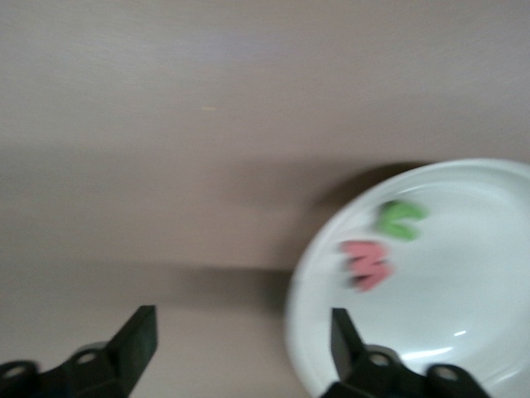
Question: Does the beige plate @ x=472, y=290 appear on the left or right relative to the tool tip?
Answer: right

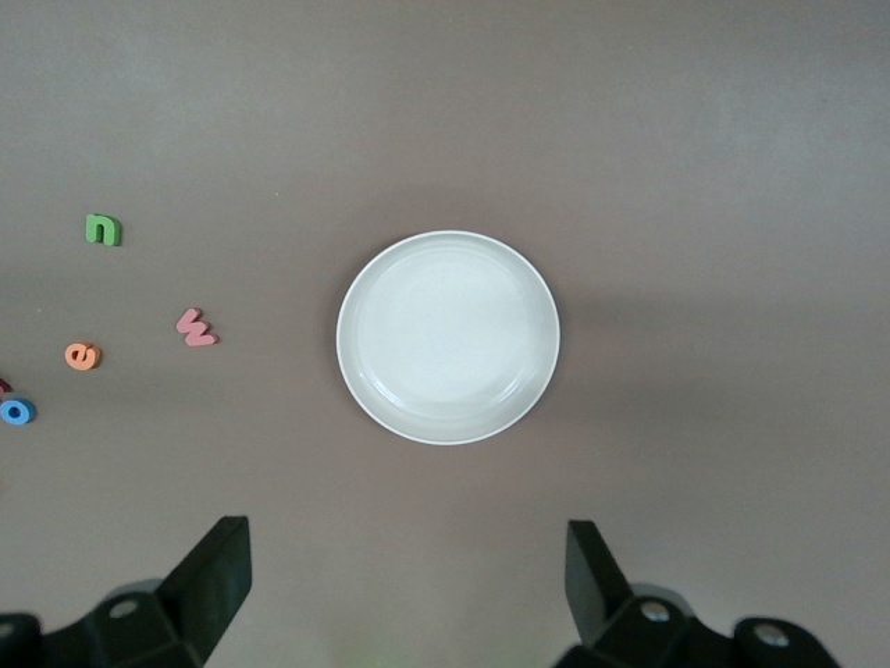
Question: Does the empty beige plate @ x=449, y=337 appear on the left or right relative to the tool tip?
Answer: right

